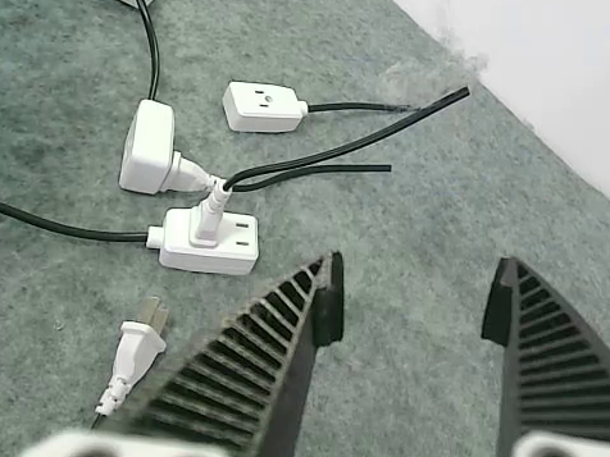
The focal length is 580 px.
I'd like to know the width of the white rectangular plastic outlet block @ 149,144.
Close to 1.0 in.
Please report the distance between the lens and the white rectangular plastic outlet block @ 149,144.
Close to 12.2 in.
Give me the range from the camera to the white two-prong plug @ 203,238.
11.8 in.
